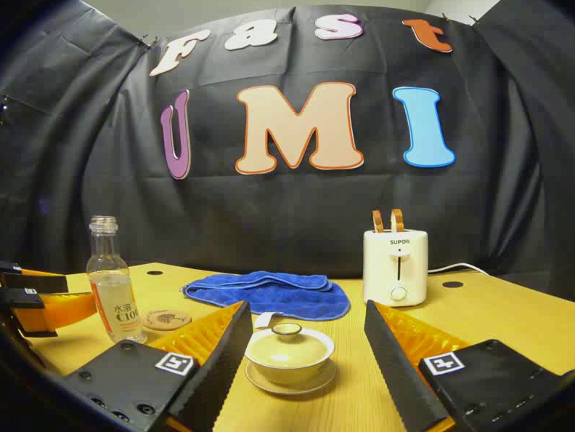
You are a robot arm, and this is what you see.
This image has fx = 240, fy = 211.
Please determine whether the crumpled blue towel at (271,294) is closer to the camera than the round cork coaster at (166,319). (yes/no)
No.
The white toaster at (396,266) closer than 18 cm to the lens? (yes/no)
No.
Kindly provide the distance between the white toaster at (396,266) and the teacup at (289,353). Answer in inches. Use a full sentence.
The real-world distance between the white toaster at (396,266) and the teacup at (289,353) is approximately 11.8 in.
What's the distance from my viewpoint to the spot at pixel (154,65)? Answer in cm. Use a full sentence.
The spot at pixel (154,65) appears at a camera distance of 71.9 cm.
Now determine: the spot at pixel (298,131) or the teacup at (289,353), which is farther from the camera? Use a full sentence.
In terms of distance to the camera, between the spot at pixel (298,131) and the teacup at (289,353) the larger belongs to the spot at pixel (298,131).
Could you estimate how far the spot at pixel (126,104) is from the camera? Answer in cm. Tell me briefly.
The depth of the spot at pixel (126,104) is 70.1 cm.
